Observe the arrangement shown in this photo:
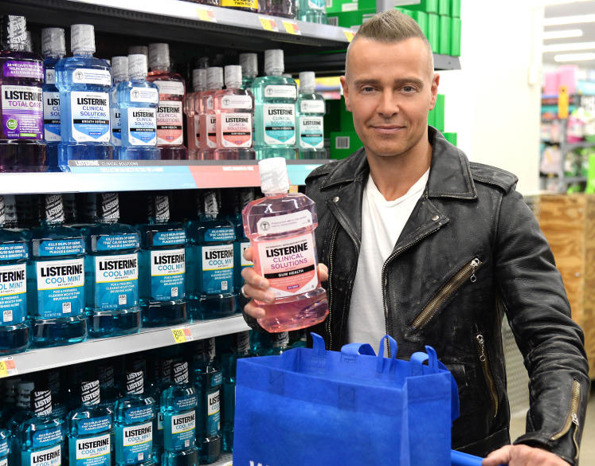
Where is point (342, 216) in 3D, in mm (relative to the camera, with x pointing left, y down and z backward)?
(-107, -39, -1853)

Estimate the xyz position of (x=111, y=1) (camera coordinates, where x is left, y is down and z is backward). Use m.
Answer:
(0.49, -0.61, -2.06)

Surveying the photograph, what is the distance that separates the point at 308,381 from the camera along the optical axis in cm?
116

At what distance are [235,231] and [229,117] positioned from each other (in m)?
0.38

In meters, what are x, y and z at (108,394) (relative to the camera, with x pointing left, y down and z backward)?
(0.56, 0.48, -2.34)

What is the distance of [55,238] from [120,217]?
0.76 metres

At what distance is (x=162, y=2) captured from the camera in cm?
219

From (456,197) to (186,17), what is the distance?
0.98 m

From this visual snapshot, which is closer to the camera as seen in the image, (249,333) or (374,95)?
(374,95)

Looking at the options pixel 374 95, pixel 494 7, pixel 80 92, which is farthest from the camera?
pixel 494 7

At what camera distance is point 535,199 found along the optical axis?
533 cm

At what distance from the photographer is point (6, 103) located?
1983 millimetres

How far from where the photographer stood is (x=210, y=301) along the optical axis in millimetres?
2510

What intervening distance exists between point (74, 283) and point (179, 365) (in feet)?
1.67

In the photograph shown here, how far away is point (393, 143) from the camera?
1734mm

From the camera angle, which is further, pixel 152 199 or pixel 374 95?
pixel 152 199

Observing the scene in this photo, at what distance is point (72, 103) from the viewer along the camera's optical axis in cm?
211

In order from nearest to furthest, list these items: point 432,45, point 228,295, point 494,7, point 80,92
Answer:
point 80,92, point 228,295, point 432,45, point 494,7

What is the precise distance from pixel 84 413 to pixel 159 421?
31 cm

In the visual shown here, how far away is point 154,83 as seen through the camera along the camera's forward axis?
7.75 ft

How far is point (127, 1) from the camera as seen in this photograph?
210cm

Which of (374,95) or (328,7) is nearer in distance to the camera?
(374,95)

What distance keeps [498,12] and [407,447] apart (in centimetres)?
468
